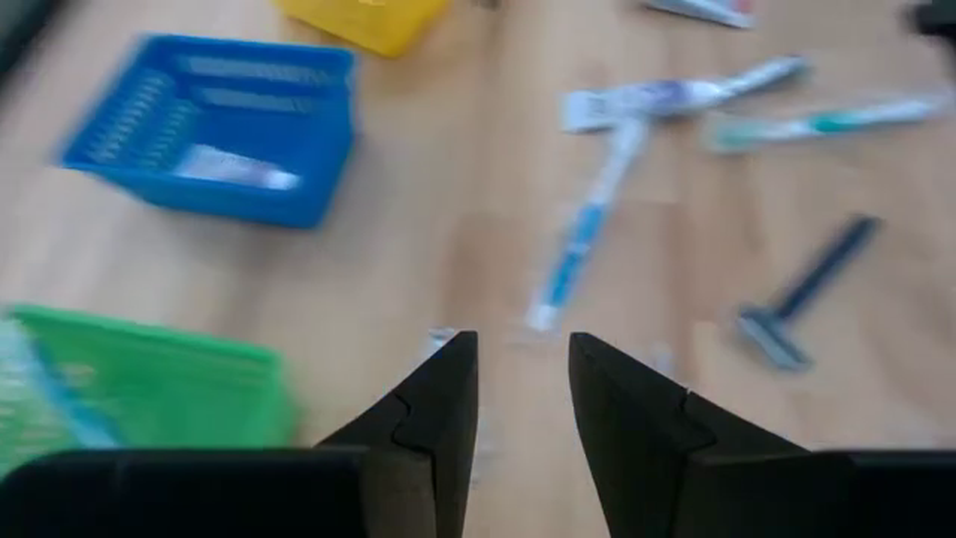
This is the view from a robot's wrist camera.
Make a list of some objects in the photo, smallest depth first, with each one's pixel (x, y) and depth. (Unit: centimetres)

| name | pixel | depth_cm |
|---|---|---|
| green plastic basket | [159, 387] | 26.7 |
| toothpaste tube | [629, 139] | 31.3 |
| toothpaste tube | [725, 133] | 31.7 |
| toothpaste tube | [202, 162] | 32.7 |
| toothpaste tube | [595, 109] | 33.6 |
| blue plastic basket | [236, 129] | 34.9 |

